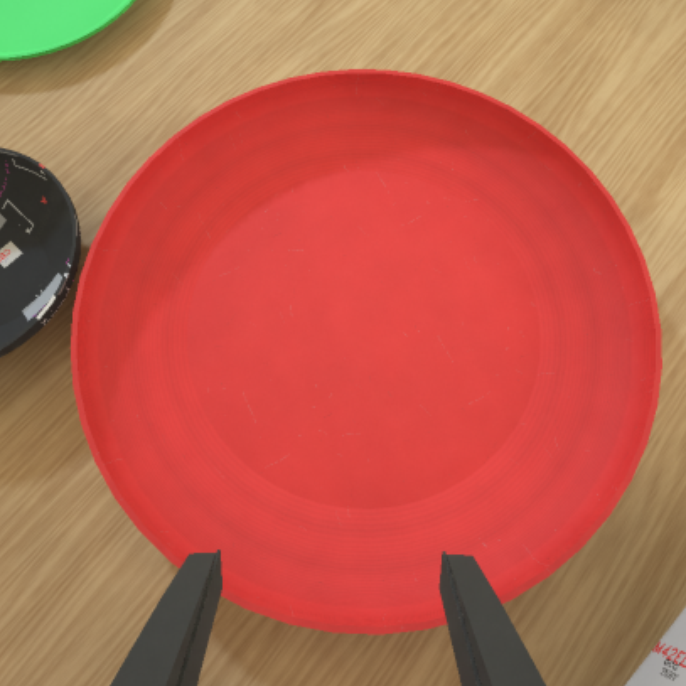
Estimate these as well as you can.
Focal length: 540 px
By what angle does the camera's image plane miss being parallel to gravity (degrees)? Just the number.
75

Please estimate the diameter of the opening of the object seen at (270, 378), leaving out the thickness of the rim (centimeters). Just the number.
25

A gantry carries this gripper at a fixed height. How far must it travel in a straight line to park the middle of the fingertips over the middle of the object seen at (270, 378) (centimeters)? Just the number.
9

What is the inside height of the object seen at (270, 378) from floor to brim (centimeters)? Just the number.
3

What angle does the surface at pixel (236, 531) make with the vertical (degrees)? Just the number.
67

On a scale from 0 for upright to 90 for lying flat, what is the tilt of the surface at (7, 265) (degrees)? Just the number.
90

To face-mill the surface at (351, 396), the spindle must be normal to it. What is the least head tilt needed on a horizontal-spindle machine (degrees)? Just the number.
90

